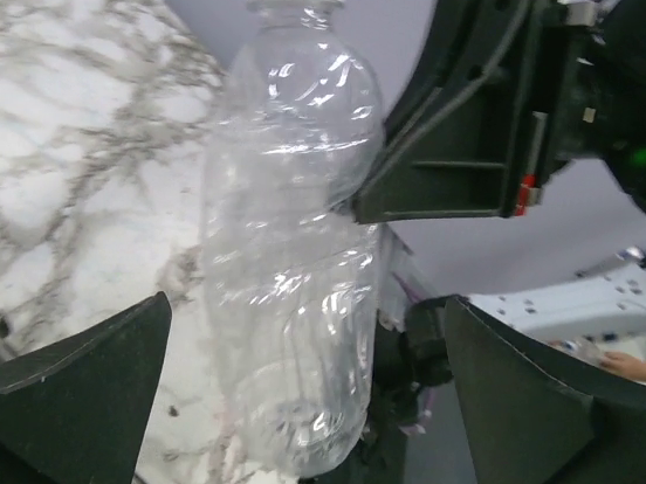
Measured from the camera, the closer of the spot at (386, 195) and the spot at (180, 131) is the spot at (386, 195).
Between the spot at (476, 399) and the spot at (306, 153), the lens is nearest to the spot at (476, 399).
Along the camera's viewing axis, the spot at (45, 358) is 9.3 cm out.
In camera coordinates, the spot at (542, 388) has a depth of 8.1 cm.
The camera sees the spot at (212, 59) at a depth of 66.5 cm.
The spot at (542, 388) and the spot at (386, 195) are 12.1 cm apart.
